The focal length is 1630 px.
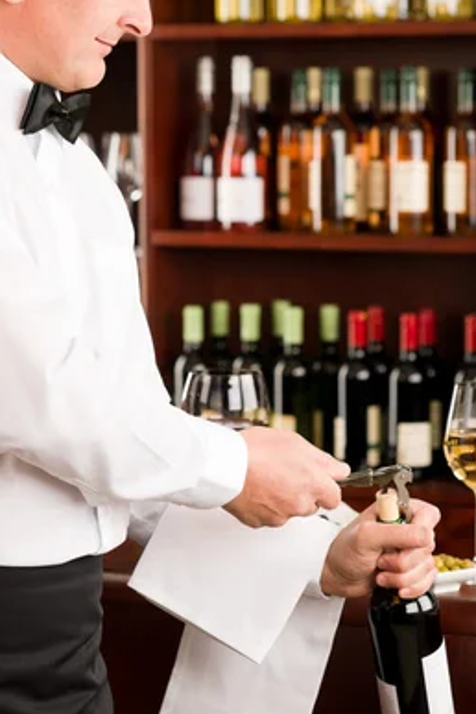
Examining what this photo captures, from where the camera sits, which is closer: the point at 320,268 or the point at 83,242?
the point at 83,242

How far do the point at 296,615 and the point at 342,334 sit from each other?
2029 mm

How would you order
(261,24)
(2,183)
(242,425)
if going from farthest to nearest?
(261,24)
(242,425)
(2,183)

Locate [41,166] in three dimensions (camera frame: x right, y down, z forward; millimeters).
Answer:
(-196, -190, 1622)

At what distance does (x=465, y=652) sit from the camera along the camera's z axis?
1844mm

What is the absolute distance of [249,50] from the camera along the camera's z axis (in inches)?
149

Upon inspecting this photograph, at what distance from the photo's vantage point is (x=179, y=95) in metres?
3.72

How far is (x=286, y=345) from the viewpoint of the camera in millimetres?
3645

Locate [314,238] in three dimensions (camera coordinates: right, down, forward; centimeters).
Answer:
(17, -25, 351)

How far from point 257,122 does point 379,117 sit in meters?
0.29

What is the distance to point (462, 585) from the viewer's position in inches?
75.0

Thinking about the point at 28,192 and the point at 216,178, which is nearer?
the point at 28,192

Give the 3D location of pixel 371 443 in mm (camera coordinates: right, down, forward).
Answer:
(291, 188, 3543)

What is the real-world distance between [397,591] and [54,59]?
646 millimetres

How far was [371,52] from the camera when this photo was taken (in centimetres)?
370

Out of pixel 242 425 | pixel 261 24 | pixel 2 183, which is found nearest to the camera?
pixel 2 183

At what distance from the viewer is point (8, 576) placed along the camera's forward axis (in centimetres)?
154

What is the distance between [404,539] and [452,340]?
209cm

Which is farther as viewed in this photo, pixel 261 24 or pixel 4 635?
pixel 261 24

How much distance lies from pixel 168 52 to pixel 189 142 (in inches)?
8.4

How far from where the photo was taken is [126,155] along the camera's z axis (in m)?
3.73

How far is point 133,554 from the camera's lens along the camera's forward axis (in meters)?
2.15

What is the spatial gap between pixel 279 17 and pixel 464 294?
75 cm
